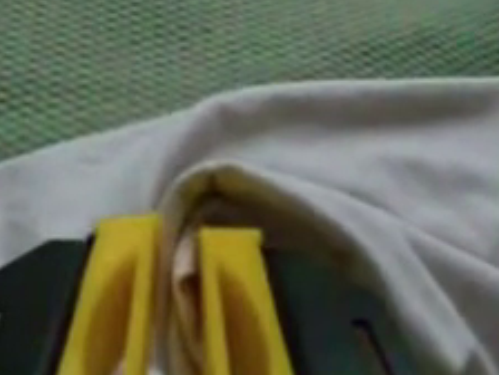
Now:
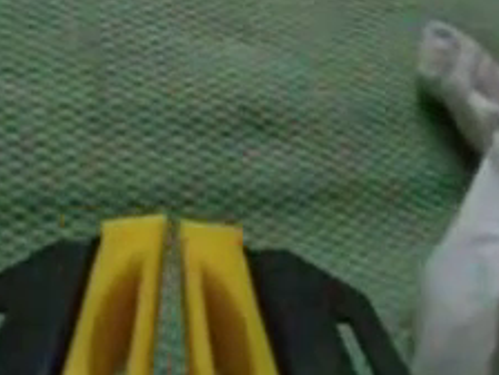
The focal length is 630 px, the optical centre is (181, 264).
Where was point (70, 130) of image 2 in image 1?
out of view
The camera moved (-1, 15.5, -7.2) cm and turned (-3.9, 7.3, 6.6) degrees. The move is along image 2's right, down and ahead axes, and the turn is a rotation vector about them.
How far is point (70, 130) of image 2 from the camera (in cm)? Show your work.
Same point in image 1: out of view, so can't triangulate
Estimated depth ≈ 29.6 cm
